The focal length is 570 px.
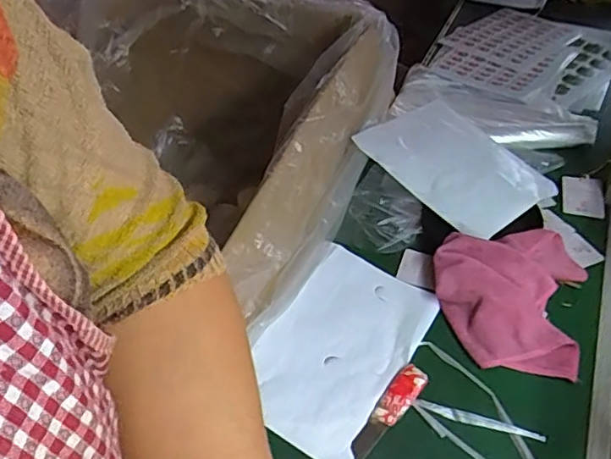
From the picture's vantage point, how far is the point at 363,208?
753 millimetres

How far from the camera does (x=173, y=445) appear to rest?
268 millimetres

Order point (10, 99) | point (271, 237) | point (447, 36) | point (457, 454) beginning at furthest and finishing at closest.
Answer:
point (447, 36) > point (271, 237) > point (457, 454) > point (10, 99)

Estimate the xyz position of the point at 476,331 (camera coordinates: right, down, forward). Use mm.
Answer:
(179, 107, 593)

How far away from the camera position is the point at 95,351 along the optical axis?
0.822ft

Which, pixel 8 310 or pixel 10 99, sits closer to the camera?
pixel 8 310

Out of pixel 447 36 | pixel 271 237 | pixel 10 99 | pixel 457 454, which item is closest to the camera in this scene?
pixel 10 99

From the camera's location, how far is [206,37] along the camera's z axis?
0.974 meters

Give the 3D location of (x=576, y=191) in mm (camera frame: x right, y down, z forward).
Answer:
(367, -51, 767)

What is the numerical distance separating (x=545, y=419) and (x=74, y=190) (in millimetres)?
472

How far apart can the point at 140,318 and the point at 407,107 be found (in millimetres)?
695

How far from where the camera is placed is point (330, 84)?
2.507 feet

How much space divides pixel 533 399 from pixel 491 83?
1.940 ft

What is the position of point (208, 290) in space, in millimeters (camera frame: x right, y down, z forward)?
(-54, 34, 316)

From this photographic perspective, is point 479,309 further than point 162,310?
Yes

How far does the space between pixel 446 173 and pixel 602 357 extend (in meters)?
0.288

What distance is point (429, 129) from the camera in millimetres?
796

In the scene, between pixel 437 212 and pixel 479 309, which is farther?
pixel 437 212

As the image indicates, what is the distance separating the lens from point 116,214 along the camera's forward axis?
28.0 centimetres

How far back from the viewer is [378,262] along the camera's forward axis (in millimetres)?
679

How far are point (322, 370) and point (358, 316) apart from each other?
0.082m

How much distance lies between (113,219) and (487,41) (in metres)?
0.986

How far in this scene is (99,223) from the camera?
0.891 feet
